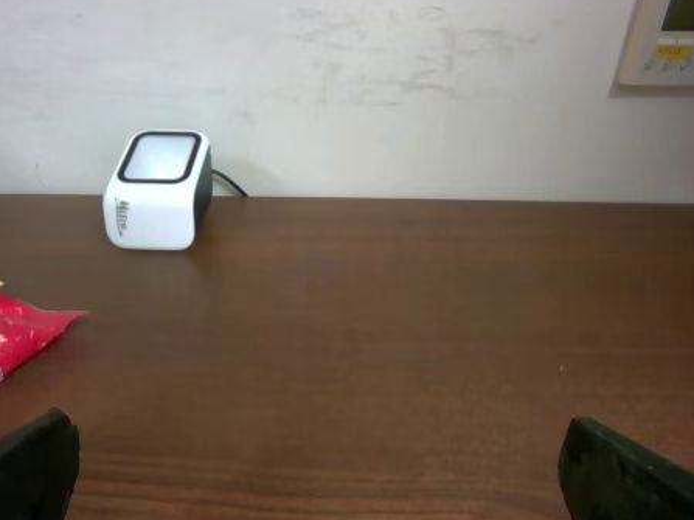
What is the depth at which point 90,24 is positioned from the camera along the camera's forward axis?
1.724ft

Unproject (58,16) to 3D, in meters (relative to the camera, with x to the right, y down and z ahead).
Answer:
(-0.312, -0.263, 0.520)

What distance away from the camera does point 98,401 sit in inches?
12.60

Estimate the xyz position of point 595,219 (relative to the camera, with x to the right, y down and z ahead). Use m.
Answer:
(0.289, -0.047, 0.603)

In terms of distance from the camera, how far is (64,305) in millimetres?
411

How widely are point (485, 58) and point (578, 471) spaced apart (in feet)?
1.801

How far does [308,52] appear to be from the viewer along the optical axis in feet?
1.805

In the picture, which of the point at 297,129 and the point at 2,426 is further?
the point at 297,129

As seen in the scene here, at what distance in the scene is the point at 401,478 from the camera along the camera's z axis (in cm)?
28.3

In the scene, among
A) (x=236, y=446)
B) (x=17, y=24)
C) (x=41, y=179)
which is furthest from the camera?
(x=41, y=179)

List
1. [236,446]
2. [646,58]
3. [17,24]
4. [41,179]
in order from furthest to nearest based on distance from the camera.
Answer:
1. [41,179]
2. [646,58]
3. [17,24]
4. [236,446]

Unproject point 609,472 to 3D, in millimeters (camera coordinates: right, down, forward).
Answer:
(42, 34, 83)

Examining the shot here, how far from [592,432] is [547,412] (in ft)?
0.882

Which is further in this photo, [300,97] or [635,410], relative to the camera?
[300,97]

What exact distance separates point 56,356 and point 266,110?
13.87 inches

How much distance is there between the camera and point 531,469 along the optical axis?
29.4 centimetres

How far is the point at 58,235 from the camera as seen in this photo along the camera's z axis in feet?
1.701

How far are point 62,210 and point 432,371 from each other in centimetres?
46.9

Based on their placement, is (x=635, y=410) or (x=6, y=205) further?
(x=6, y=205)

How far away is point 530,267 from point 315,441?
0.295m

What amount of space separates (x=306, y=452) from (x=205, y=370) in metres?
0.101

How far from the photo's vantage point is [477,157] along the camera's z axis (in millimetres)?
619

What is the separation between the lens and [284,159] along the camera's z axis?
61.0 cm
